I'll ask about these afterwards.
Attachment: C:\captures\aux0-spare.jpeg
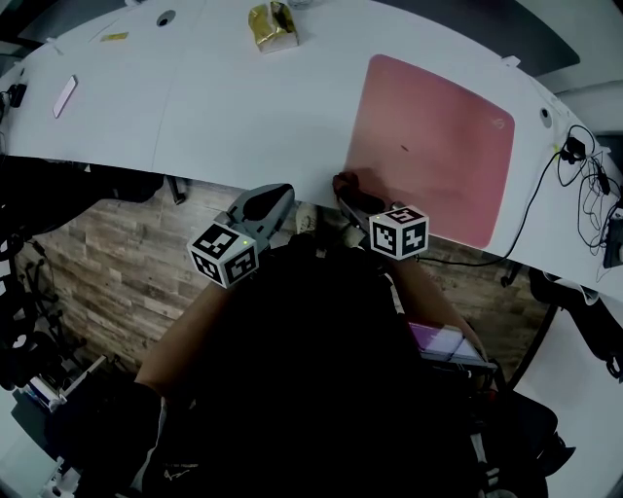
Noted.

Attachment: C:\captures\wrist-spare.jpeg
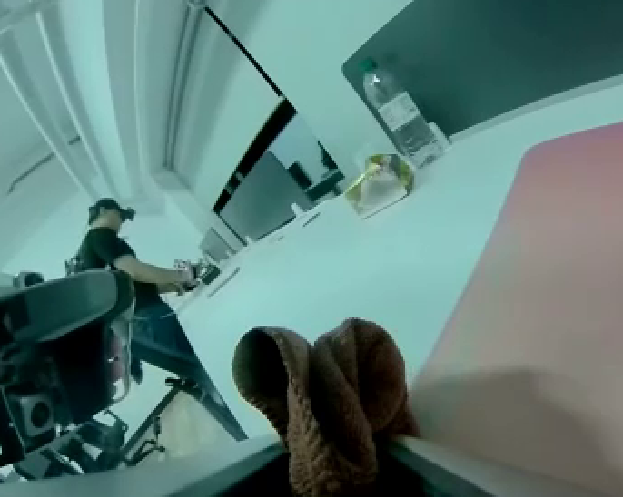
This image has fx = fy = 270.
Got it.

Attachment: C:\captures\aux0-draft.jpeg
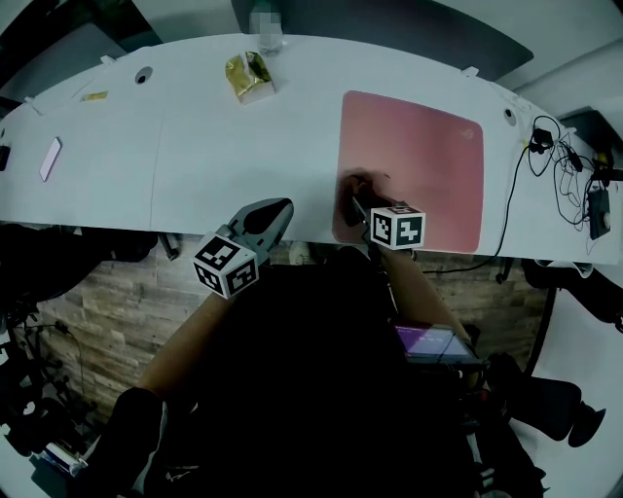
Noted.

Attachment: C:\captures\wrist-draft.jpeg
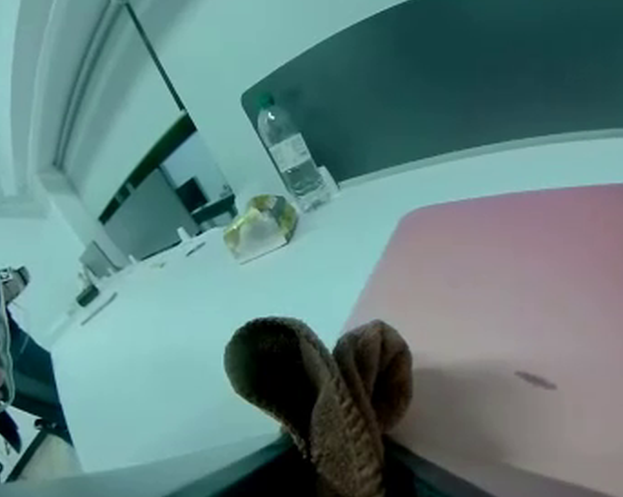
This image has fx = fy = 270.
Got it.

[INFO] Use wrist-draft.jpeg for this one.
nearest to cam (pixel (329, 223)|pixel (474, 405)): pixel (474, 405)
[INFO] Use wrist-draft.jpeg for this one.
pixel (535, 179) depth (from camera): 261 mm
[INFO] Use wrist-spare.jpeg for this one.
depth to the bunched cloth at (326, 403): 79 mm
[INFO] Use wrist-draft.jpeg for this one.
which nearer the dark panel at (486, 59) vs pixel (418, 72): the dark panel at (486, 59)
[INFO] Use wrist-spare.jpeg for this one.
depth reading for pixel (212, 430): 1711 mm
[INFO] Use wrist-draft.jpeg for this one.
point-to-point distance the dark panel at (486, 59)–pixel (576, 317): 379 mm
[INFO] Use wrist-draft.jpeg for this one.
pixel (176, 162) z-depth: 1712 mm
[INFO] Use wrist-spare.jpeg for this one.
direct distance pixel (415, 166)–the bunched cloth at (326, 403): 513 mm
